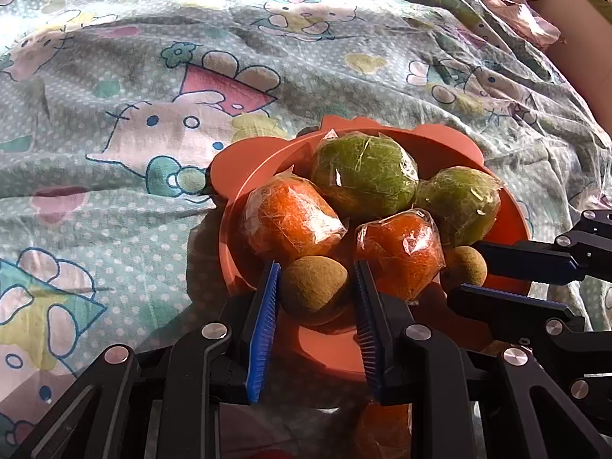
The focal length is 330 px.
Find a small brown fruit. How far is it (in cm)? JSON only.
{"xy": [312, 289], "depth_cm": 10.6}
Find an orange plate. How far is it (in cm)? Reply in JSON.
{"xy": [251, 173], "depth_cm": 15.4}
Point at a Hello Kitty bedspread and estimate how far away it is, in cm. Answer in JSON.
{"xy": [104, 94], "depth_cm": 15.9}
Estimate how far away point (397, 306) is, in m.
0.09
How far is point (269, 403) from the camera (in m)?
0.11
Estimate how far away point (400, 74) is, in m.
0.24
